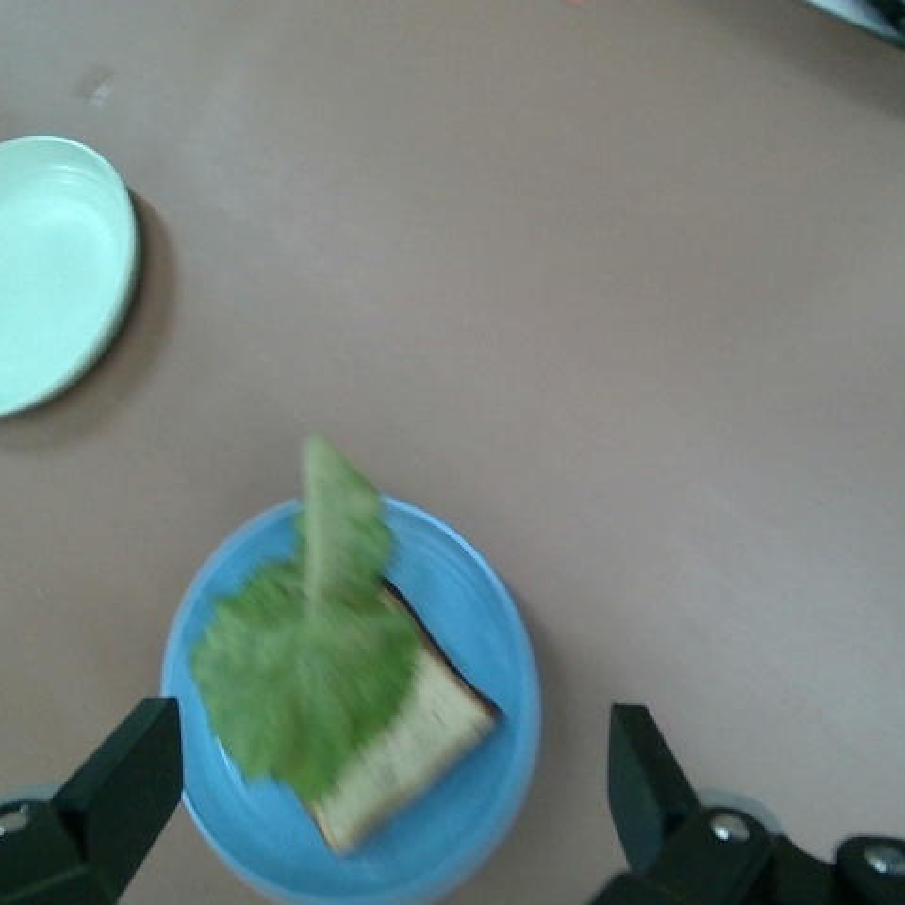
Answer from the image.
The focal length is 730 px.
- Describe the leaf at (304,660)'s position with the gripper's fingertips as the reference point: three values x, y, z in inches, camera axes x right, y down, z forward.
= (-2.4, 1.6, 7.5)
